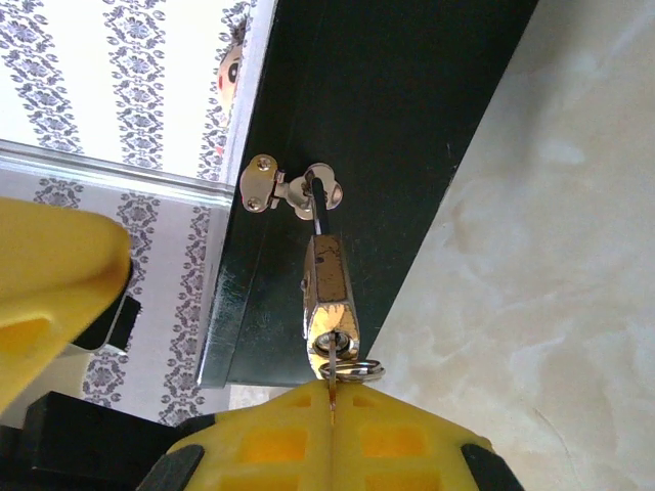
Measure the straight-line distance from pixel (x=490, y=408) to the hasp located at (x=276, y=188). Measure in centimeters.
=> roughly 10.3 centimeters
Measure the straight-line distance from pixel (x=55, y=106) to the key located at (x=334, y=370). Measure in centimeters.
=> roughly 72.7 centimeters
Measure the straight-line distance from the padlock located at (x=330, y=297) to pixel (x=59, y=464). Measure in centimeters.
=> roughly 9.5 centimeters
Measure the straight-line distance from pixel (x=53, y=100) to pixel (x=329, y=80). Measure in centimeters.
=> roughly 65.8 centimeters
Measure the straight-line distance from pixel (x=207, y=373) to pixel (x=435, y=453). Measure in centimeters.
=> roughly 14.7 centimeters
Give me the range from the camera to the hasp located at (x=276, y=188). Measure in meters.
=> The camera is 0.144 meters from the hasp located at (x=276, y=188).
